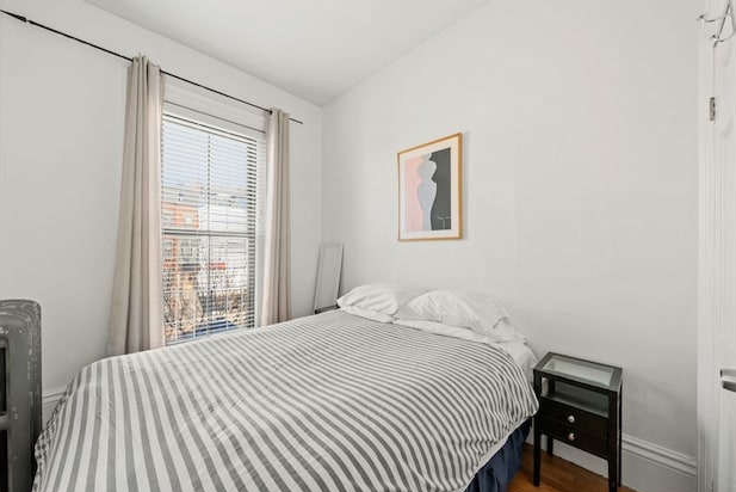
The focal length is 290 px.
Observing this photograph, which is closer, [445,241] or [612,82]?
[612,82]

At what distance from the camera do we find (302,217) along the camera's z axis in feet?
10.9

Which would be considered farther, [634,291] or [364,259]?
[364,259]

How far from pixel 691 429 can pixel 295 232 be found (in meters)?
3.19

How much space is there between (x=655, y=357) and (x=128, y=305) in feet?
10.7

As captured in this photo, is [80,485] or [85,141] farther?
[85,141]

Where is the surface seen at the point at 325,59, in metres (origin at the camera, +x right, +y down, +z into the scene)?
(-0.39, -1.71, 2.66)

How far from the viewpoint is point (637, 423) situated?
1501 mm

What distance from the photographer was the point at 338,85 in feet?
10.1

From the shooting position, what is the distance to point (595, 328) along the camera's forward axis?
1.62 meters

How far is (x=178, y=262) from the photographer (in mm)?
2479

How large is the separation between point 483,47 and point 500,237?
1.39 meters

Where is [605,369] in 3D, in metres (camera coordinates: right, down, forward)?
(1.26, 0.66, 1.53)

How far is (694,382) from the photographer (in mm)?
1358

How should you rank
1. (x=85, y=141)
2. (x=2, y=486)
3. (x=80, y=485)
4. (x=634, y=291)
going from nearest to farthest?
(x=80, y=485), (x=2, y=486), (x=634, y=291), (x=85, y=141)

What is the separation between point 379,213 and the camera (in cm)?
283

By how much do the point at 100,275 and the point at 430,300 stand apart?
7.74 ft

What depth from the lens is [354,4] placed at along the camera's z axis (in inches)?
81.1

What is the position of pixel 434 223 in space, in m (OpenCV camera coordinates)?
(0.54, -0.18, 2.34)

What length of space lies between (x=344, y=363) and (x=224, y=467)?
703mm

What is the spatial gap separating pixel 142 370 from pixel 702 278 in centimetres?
251

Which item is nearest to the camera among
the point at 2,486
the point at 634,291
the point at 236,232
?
the point at 2,486

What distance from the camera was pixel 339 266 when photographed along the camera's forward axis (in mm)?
3198
